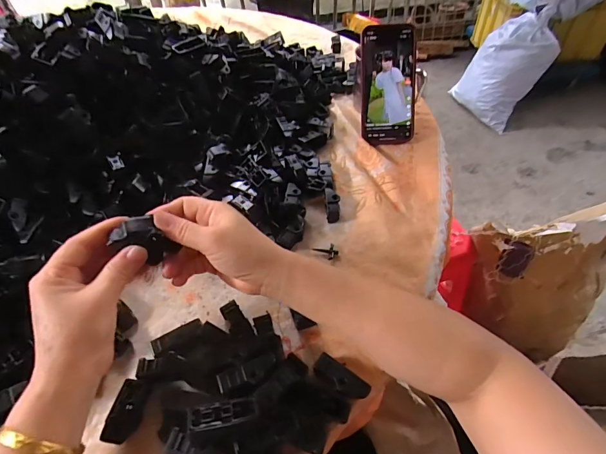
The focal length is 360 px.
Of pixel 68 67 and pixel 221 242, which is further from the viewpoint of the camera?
pixel 68 67

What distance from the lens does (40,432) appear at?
238 millimetres

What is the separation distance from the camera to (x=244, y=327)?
0.351 metres

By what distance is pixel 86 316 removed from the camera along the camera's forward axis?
25.8cm

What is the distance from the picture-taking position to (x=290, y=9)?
1.678m

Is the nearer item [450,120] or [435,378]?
[435,378]

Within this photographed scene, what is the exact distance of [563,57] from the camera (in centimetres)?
132.8

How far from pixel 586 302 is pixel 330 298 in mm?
772

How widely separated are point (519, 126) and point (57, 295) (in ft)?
5.159

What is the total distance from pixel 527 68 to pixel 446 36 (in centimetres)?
59.8

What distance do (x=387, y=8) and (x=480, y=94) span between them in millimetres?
808

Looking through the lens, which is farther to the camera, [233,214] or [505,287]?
[505,287]

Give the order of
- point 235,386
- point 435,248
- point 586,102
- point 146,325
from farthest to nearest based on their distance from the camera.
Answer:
1. point 586,102
2. point 435,248
3. point 146,325
4. point 235,386

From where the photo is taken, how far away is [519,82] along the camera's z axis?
128.3 centimetres

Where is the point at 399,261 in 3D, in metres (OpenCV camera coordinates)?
(0.106, 0.038, 0.403)

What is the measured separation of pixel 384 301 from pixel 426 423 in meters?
0.285

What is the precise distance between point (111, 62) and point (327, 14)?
1805 millimetres

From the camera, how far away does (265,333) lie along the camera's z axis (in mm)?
346

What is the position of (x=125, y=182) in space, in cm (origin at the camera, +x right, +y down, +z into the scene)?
(-21.5, -5.4, 44.2)

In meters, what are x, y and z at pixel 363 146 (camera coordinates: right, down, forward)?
(0.085, -0.114, 0.517)

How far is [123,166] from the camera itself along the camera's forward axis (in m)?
0.438

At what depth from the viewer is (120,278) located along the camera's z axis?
0.279 meters

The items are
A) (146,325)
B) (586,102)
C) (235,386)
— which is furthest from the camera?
(586,102)
